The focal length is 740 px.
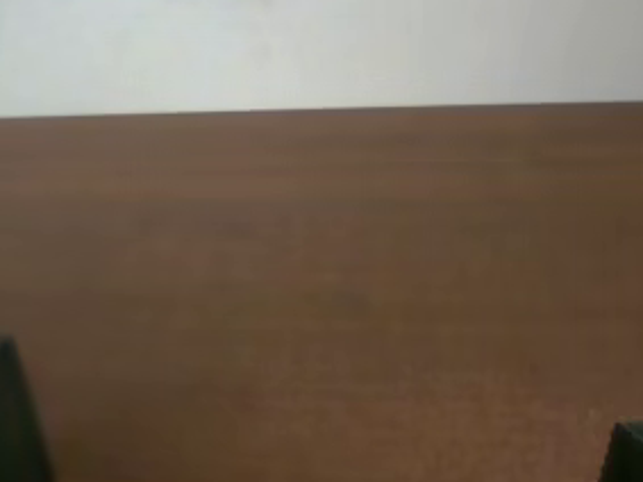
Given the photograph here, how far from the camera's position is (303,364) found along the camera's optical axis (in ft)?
1.203

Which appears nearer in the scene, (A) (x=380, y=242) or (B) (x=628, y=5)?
(A) (x=380, y=242)

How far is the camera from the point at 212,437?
12.94 inches

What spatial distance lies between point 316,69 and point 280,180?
14.0cm

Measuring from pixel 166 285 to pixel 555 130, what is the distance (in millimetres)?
330

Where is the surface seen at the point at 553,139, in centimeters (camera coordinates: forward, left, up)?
(56.7, -17.1, 7.7)

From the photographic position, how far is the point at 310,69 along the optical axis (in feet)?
2.022

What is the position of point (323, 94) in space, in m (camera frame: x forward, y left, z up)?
(0.629, -0.001, 0.126)

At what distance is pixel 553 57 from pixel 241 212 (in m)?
0.296

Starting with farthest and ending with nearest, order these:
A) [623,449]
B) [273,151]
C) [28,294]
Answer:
[273,151] > [28,294] > [623,449]

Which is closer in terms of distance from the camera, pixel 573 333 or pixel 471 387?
pixel 471 387

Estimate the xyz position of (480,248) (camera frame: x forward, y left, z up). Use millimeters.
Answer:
(447, -92, -4)

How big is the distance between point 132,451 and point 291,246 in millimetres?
171

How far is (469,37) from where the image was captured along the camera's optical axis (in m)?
0.598

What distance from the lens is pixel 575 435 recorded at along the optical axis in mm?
328

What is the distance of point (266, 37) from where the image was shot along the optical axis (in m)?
0.602

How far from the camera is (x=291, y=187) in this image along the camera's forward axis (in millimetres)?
517

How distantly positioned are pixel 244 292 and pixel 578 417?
17.9 centimetres

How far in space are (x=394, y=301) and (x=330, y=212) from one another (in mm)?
99

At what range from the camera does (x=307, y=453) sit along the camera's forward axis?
321 mm

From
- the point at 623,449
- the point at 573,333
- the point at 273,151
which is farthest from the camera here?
the point at 273,151

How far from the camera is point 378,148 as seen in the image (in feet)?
1.854

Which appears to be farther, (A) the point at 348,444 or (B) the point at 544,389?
(B) the point at 544,389
